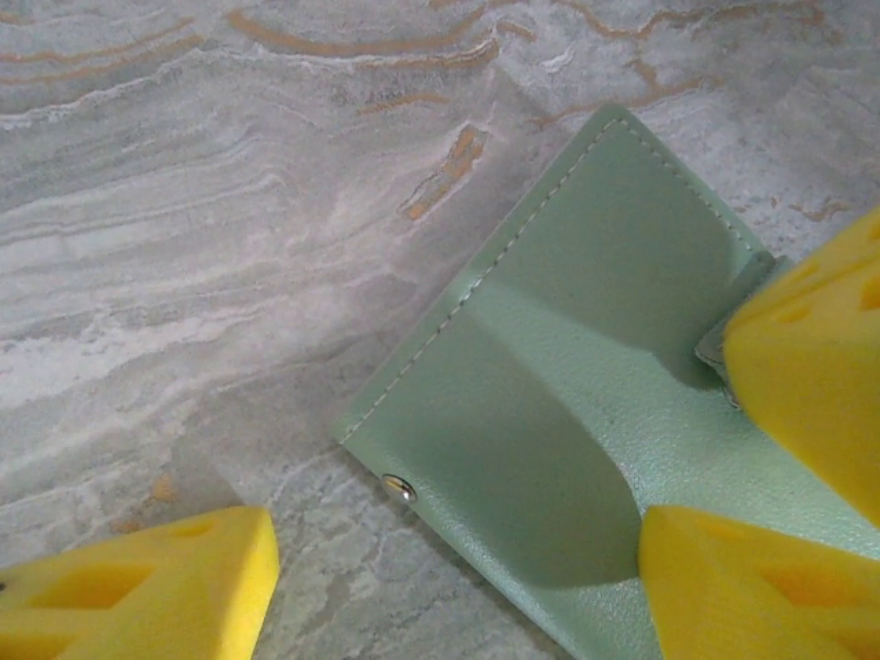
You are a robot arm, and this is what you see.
To bring the tool in line with the pale-green card holder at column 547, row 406, nudge it right.
Going by the hand-eye camera, the hand must shift toward the pale-green card holder up.
